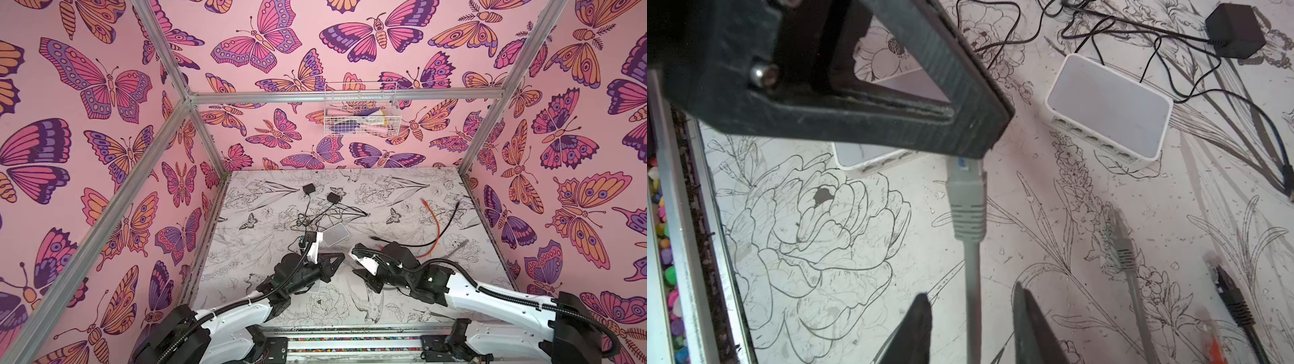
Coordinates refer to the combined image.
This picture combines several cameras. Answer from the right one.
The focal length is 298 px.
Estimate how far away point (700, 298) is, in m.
0.210
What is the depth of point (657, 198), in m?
0.236
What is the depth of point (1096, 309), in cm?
21.8
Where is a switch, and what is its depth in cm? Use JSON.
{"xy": [1107, 111], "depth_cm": 26.1}
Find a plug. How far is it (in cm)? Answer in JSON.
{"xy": [965, 193], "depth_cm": 9.8}
